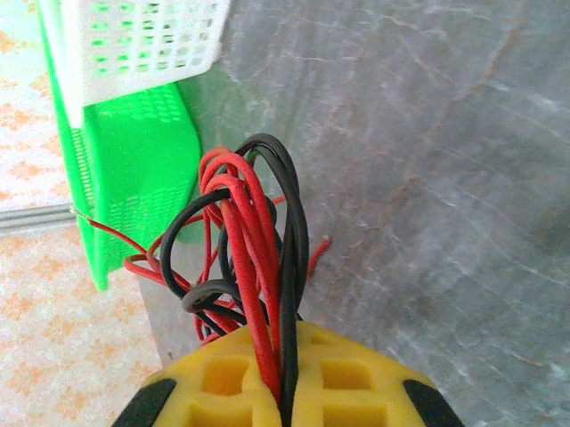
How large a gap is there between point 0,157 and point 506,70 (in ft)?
2.587

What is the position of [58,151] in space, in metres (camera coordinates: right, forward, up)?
(-0.447, 0.670, 0.115)

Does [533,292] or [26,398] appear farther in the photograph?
[26,398]

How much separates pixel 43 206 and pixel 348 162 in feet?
2.769

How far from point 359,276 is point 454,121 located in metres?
0.089

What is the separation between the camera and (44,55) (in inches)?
19.63

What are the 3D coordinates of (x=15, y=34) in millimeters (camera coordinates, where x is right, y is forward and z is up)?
(-374, 474, 242)

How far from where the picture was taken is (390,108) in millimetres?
149

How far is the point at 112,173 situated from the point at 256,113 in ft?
0.377

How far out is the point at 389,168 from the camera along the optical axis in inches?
6.09

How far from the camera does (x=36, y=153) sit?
653 mm

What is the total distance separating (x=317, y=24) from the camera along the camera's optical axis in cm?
17.7

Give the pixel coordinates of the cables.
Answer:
[252, 245]

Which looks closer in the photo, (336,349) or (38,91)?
(336,349)

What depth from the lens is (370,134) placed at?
16.0 cm

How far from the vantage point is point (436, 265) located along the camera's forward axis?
143mm

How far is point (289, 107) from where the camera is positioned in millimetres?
207

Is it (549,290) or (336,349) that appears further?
(549,290)
